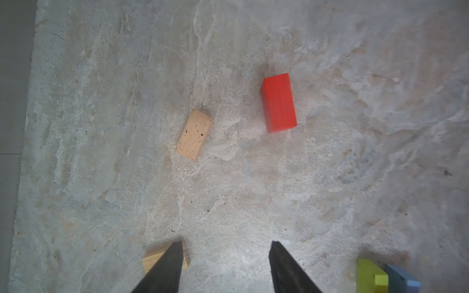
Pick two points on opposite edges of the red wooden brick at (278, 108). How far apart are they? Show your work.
Actual size ~ 6.2 cm
Endpoints: (273, 76), (283, 130)
Size in pixels = sqrt((283 - 273)**2 + (130 - 76)**2) = 55 px
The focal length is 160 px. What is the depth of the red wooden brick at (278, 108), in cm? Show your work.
Distance = focal length * actual size / size in pixels = 160 * 6.2 / 55 = 18.0 cm
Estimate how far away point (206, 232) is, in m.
0.233
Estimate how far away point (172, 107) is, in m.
0.232
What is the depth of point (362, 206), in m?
0.220
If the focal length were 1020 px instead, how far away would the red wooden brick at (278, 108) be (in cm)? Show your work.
Distance = focal length * actual size / size in pixels = 1020 * 6.2 / 55 = 115.0 cm
